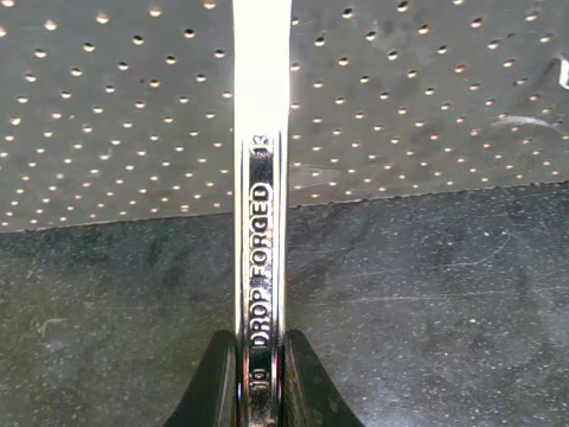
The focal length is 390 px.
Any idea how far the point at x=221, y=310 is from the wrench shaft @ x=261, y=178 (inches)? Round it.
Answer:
9 in.
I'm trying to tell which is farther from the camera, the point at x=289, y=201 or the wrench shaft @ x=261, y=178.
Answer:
The point at x=289, y=201.
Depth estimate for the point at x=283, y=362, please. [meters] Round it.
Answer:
0.08 m.
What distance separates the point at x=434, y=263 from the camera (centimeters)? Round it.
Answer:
29 cm.
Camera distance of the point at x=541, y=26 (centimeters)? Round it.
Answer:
20 cm.
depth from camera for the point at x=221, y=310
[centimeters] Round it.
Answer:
28 cm.
